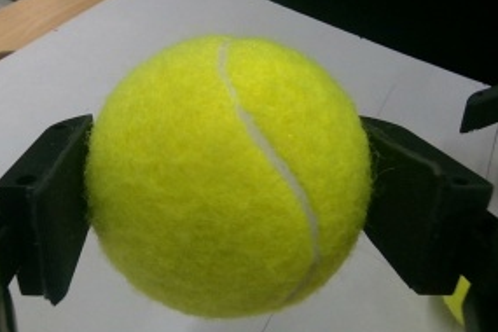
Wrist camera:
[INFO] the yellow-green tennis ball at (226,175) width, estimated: 6.7 centimetres
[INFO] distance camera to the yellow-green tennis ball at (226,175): 7.4 centimetres
